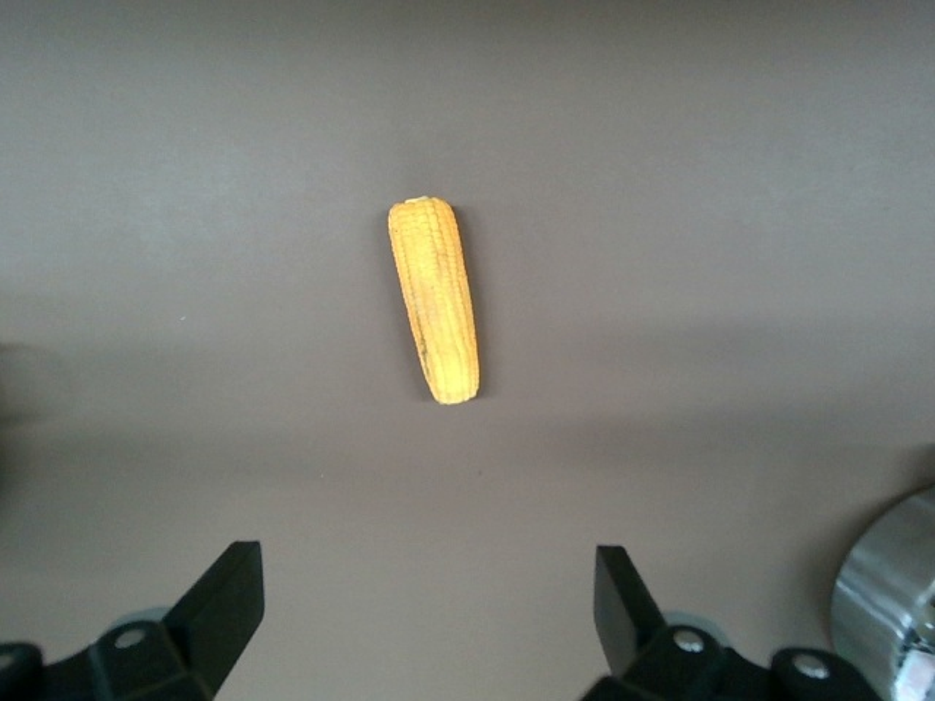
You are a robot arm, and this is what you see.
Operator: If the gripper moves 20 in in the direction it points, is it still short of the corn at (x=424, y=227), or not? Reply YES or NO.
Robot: NO.
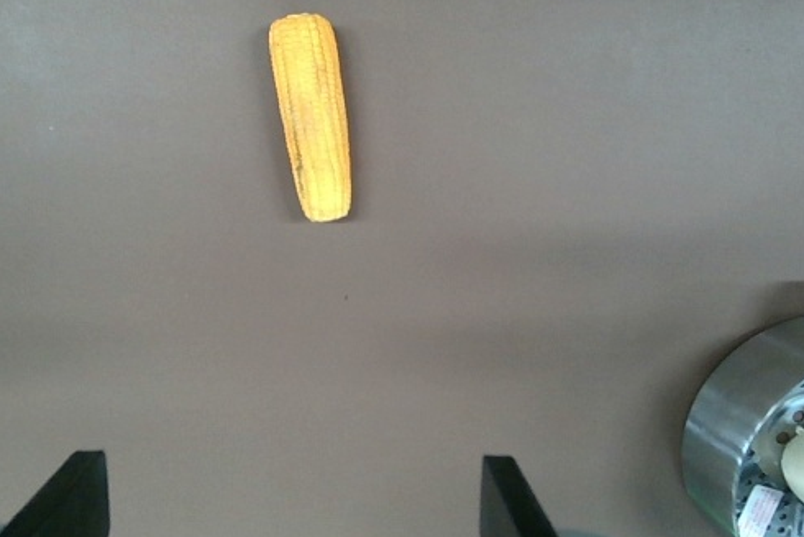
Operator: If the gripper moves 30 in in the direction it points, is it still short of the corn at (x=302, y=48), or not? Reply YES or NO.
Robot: NO.
